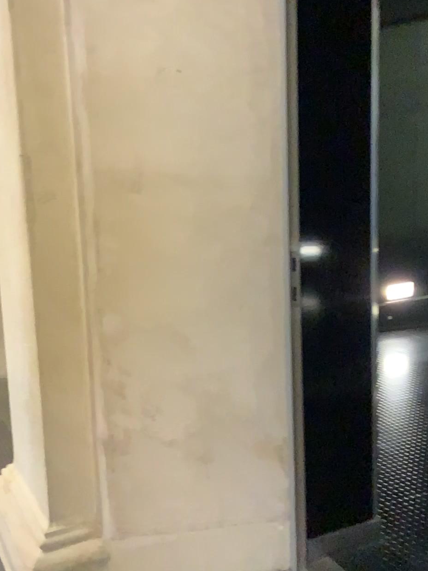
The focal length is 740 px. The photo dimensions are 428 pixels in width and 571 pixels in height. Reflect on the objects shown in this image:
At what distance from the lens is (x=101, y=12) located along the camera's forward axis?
2.15 m

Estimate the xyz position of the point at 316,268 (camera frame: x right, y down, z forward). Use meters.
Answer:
(0.34, -0.06, 2.48)

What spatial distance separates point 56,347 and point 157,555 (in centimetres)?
79

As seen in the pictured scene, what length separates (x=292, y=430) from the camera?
2525 mm

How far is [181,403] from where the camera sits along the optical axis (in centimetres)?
244

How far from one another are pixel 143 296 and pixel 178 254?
0.57 ft

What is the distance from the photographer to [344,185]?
246cm

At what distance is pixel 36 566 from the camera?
2.40 meters

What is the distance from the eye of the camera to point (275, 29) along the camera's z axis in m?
2.24

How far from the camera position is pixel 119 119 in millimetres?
2217

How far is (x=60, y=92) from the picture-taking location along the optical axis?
2.22 meters

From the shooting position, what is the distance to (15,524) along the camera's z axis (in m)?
2.75

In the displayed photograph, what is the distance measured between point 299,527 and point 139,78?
1.63 m

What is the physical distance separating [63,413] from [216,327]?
22.6 inches

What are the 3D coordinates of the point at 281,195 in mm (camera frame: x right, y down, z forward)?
(217, -287, 2352)

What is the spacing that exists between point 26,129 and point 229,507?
56.0 inches

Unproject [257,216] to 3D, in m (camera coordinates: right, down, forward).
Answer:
(0.14, -0.22, 2.35)

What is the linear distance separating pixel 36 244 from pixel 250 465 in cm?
103
